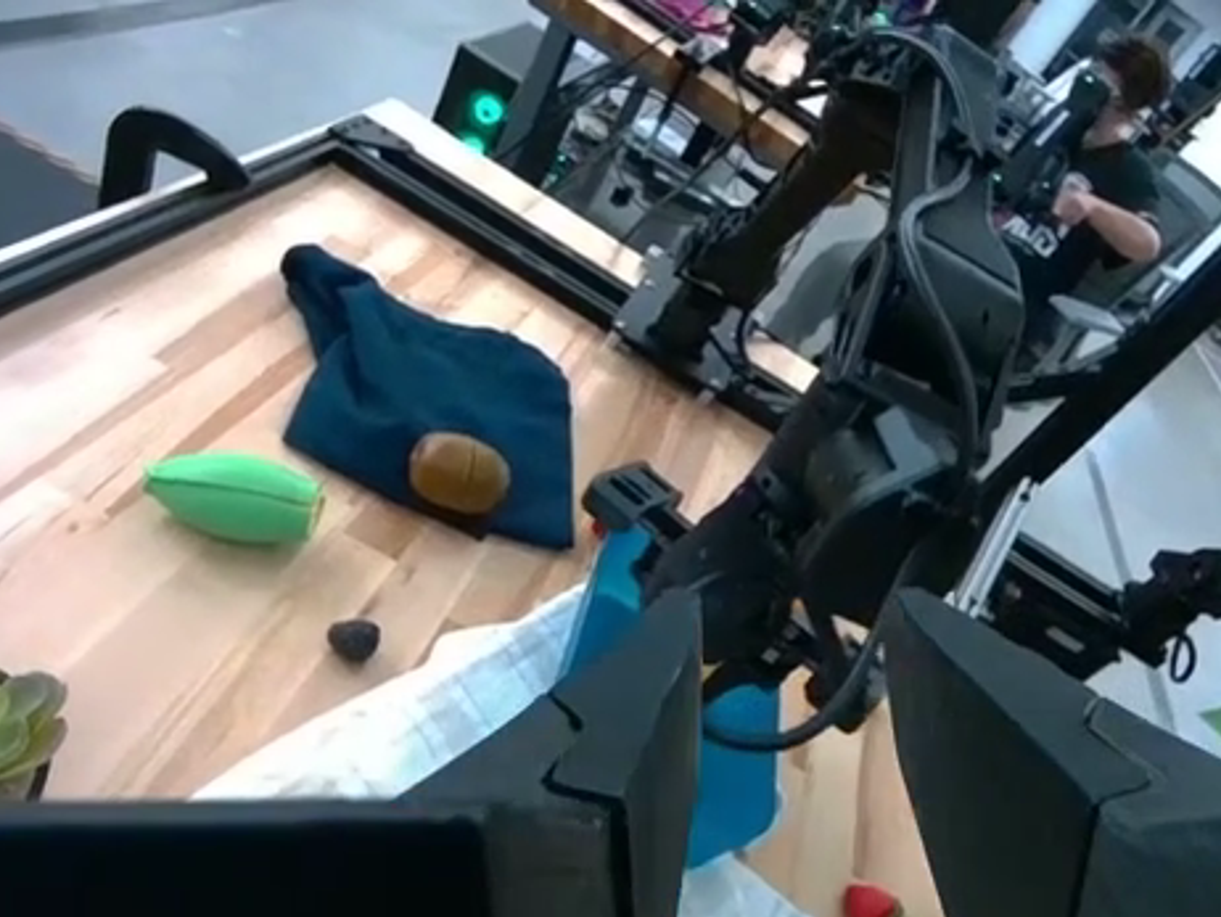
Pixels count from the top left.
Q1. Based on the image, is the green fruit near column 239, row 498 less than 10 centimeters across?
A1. Yes.

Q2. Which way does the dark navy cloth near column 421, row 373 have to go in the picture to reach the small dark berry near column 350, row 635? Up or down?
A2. down

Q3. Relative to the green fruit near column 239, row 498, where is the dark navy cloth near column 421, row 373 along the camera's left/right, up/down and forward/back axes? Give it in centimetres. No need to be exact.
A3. 4 to the right, then 9 up, then 18 forward

